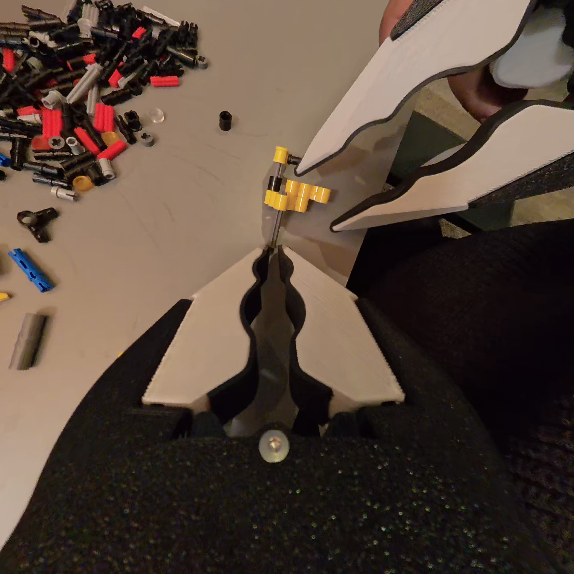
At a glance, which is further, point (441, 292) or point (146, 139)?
point (441, 292)

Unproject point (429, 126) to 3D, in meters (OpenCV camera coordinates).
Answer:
(0.153, -0.174, 0.289)

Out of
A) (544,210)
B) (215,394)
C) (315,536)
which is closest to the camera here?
(315,536)

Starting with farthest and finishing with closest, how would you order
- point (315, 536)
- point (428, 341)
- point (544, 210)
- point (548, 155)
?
1. point (544, 210)
2. point (428, 341)
3. point (548, 155)
4. point (315, 536)

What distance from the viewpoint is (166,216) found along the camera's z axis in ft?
0.472

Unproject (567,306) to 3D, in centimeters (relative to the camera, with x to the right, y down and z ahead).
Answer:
(13.7, 0.9, 13.8)

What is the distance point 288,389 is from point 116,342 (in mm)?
90

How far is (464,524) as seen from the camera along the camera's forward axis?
1.79 inches

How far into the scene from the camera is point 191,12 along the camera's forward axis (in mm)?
169

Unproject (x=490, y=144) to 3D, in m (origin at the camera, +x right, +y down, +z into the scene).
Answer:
(0.082, -0.058, 0.109)

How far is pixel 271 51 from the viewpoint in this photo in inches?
7.11

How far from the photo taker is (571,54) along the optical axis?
10.1 centimetres

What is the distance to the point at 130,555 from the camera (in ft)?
0.132

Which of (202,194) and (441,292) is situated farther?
(441,292)

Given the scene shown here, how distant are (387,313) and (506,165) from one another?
97 millimetres

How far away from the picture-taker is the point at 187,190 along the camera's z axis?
15.0cm

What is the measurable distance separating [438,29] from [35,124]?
0.186 m

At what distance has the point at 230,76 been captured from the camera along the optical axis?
6.64 inches

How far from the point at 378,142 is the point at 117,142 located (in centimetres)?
16.9

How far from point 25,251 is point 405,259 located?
8.95 inches

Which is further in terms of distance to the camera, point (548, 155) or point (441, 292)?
point (441, 292)

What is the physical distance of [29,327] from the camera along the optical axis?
0.375ft

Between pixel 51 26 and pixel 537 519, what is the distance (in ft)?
1.016
